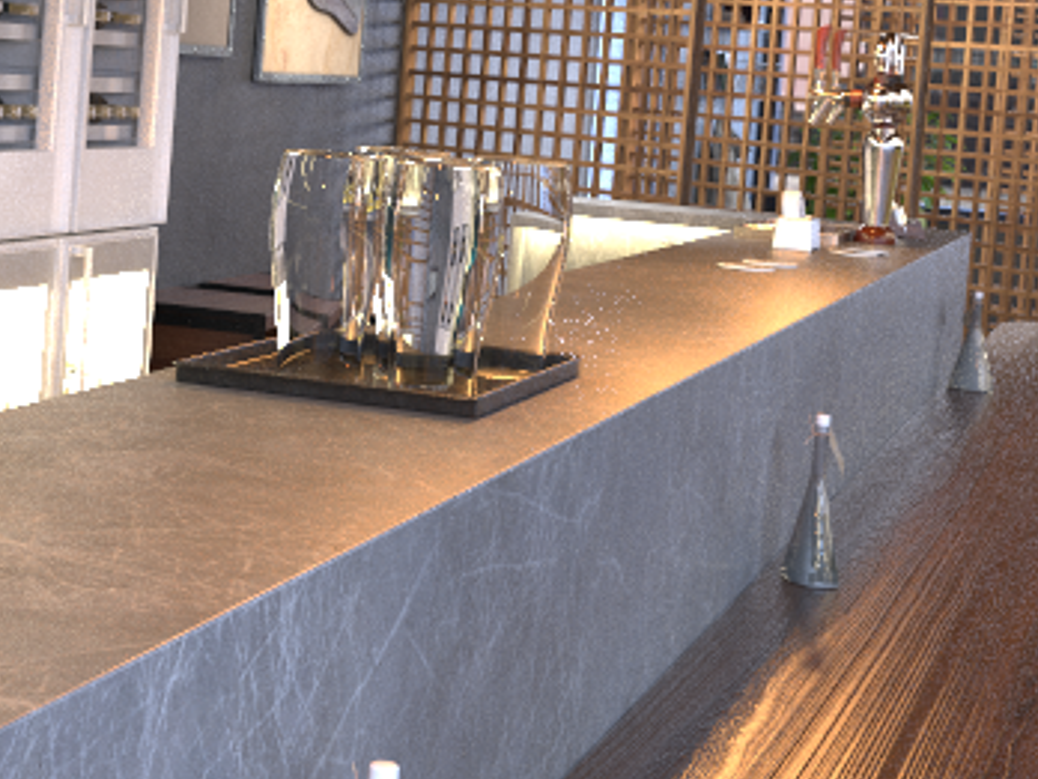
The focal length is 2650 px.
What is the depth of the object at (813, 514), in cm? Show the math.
Opposite edges: (817, 412), (815, 590)
Real size ≈ 21.6 cm
Size in pixels = √((817 - 815)² + (590 - 412)²) = 178 px
Depth = focal length × real size / size in pixels = 2650 × 21.6 / 178 = 321.6 cm
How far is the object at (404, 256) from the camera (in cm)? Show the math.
Opposite edges: (411, 150), (411, 363)
Real size ≈ 20.8 cm
Size in pixels = 363 - 150 = 213 px
Depth = focal length × real size / size in pixels = 2650 × 20.8 / 213 = 258.8 cm
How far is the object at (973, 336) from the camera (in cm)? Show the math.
Opposite edges: (983, 293), (958, 395)
Real size ≈ 21.6 cm
Size in pixels = √((983 - 958)² + (395 - 293)²) = 105 px
Depth = focal length × real size / size in pixels = 2650 × 21.6 / 105 = 545.1 cm
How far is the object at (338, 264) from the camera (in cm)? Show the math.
Opposite edges: (335, 153), (316, 352)
Real size ≈ 17.9 cm
Size in pixels = √((335 - 316)² + (352 - 153)²) = 200 px
Depth = focal length × real size / size in pixels = 2650 × 17.9 / 200 = 237.2 cm
